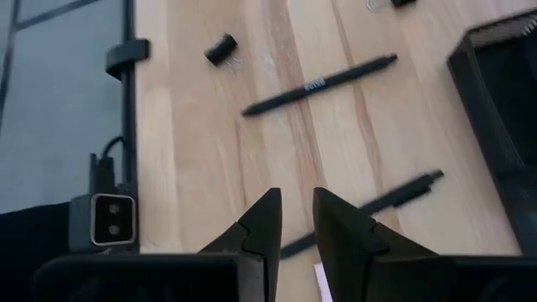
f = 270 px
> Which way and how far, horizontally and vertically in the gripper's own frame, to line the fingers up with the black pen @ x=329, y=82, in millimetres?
42 mm right, then 29 mm up
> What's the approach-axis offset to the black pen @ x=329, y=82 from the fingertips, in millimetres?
~151 mm
